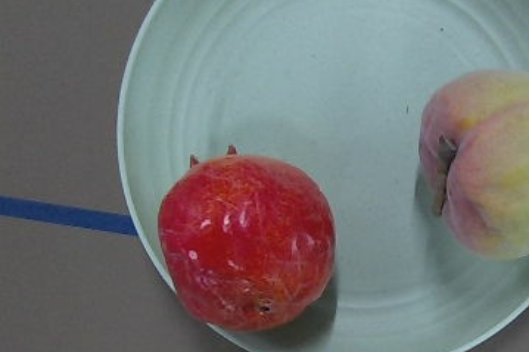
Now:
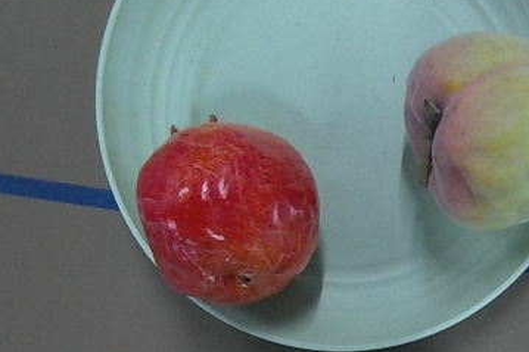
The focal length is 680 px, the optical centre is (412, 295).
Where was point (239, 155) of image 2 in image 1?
[259, 188]
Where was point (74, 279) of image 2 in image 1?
[93, 302]
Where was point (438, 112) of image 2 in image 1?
[453, 149]
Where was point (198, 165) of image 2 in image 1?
[219, 198]
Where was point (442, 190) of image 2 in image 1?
[456, 223]
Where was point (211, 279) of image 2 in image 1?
[230, 308]
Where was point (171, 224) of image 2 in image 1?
[193, 255]
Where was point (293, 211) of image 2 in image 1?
[311, 242]
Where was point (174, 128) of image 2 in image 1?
[194, 159]
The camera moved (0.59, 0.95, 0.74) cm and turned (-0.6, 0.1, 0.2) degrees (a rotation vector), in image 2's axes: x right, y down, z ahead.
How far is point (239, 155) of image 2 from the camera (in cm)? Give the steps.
Match in image 1: (259, 188)
Lens distortion: small
With the camera's turn undone = (259, 188) rotated by (0.6, -0.1, -0.2) degrees = (257, 181)
Shift in y = 181 - 155 = 26 px
Pixels from centre = 181 - 295 = -114 px
Depth = (focal length * move down - pixels from centre * move ahead) / shift = (680 * 0.95 - (-114) * 0.74) / 26 = (646 - (-84.36)) / 26 = 730.36 / 26 = 28.1 cm
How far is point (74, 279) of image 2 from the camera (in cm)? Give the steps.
Match in image 1: (93, 302)
Lens distortion: small
With the camera's turn undone = (93, 302) rotated by (0.6, -0.1, -0.2) degrees = (92, 296)
Shift in x = 92 - 74 = 18 px
Pixels from centre = 92 - 412 = -320 px
Depth = (focal length * move right - pixels from centre * move ahead) / shift = (680 * 0.59 - (-320) * 0.74) / 18 = (401.2 - (-236.8)) / 18 = 638 / 18 = 35.4 cm
